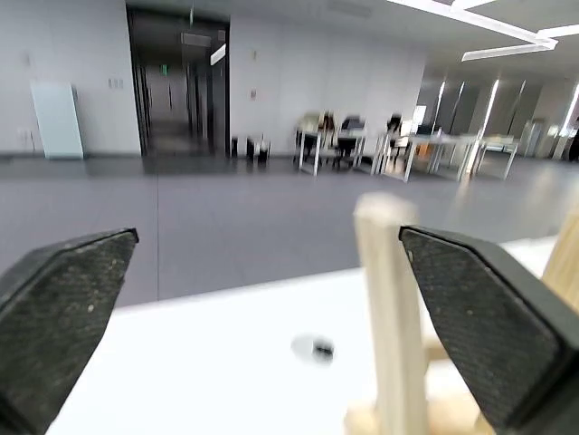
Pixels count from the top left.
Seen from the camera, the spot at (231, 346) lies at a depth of 14 in.
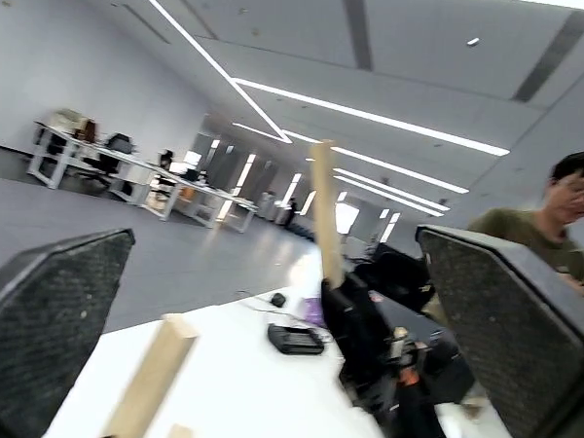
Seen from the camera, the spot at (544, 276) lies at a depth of 2 in.
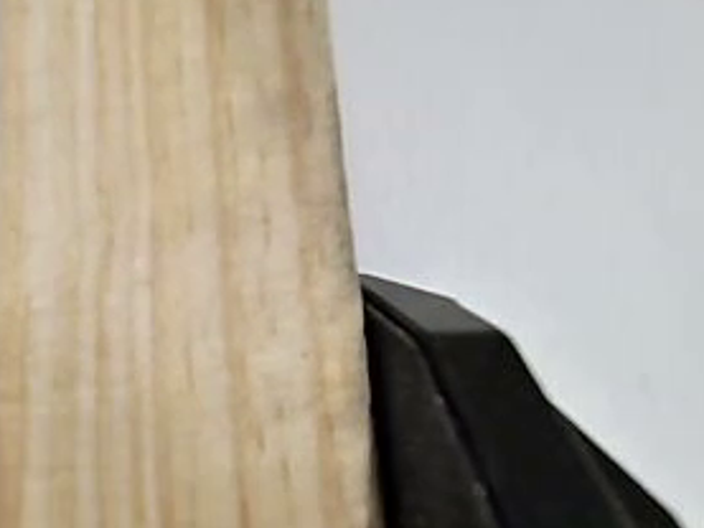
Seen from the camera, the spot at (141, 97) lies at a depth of 3 in.
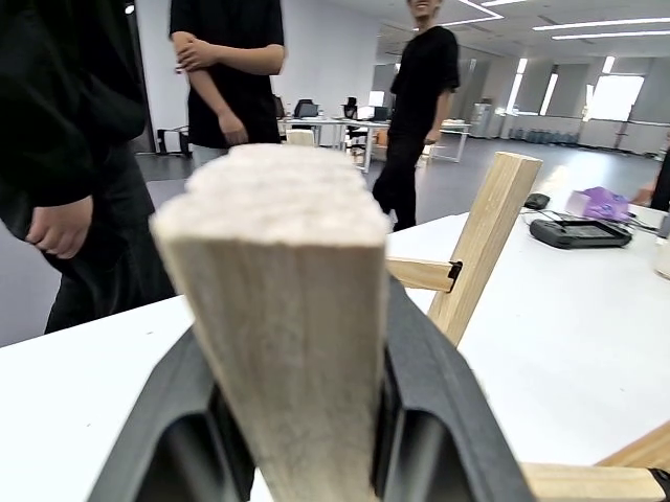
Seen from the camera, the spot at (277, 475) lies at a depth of 3 in.
